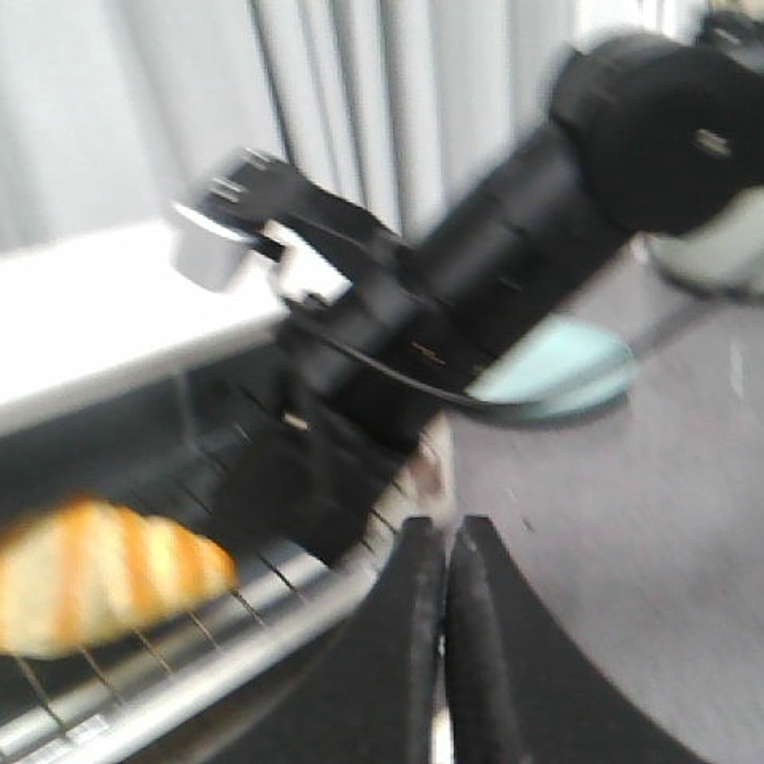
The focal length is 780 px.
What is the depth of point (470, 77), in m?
0.849
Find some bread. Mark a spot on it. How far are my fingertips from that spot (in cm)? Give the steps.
Where the fingertips would meet: at (443, 573), depth ≈ 11.6 cm
Bread: at (72, 576), depth ≈ 33.9 cm
Forward = object depth - fingertip depth = 33.9 - 11.6 = 22.3 cm
Right of the fingertips ≈ -16.0 cm
Down from the fingertips ≈ 6.4 cm
Total distance = sqrt(forward^2 + right^2 + down^2) = sqrt(22.3^2 + (-16.0)^2 + 6.4^2) = 28.2 cm
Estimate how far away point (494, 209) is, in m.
0.246
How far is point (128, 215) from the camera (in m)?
0.619
